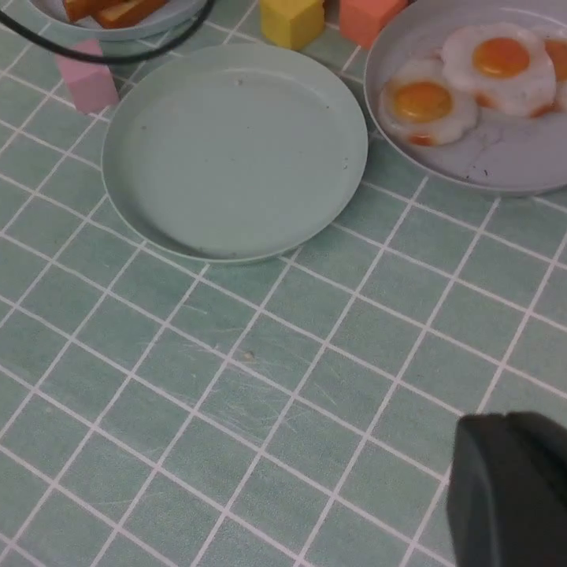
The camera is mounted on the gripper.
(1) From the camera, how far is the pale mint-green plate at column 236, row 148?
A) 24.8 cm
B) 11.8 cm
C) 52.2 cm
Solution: C)
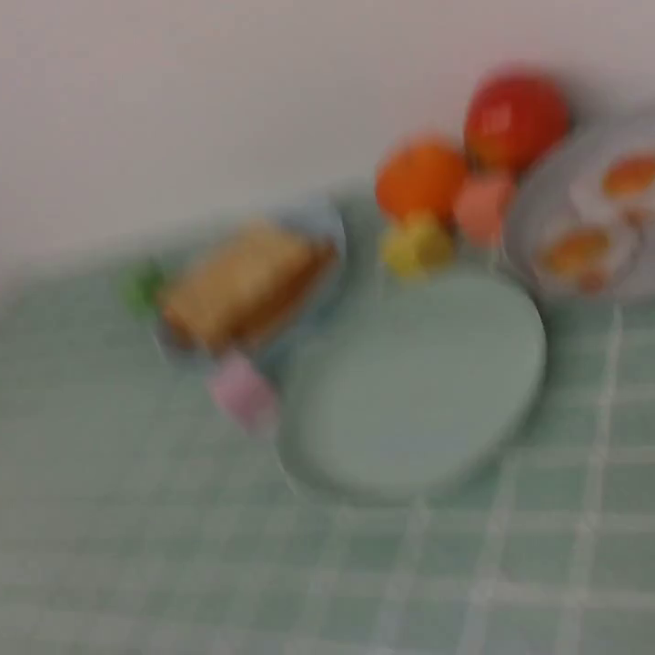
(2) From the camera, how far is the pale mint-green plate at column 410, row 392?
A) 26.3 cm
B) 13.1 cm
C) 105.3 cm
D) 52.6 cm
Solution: D)
